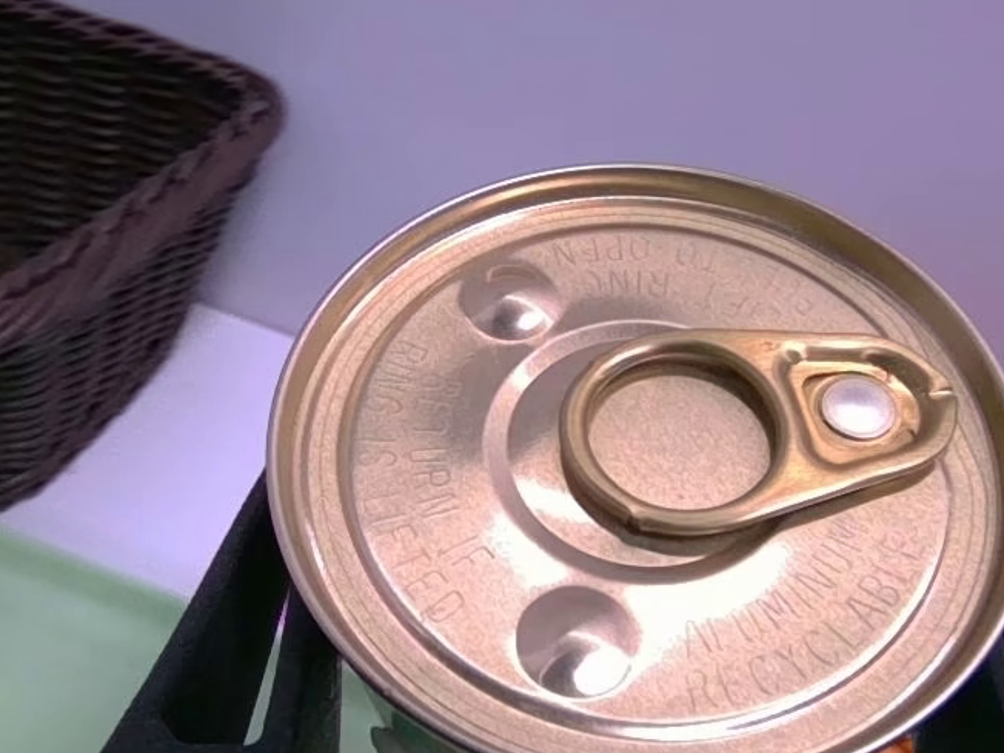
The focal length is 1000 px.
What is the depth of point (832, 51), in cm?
31.9
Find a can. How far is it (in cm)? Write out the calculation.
Position in the image: (655, 461)
Edges: (338, 649), (977, 335)
Apparent span = √((977 − 338)² + (649 − 335)²) = 712 px
True span ≈ 7.0 cm
Depth = focal length × true span / apparent span = 1000 × 7.0 / 712 = 9.8 cm
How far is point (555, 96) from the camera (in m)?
0.35
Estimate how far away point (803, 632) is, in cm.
8.6
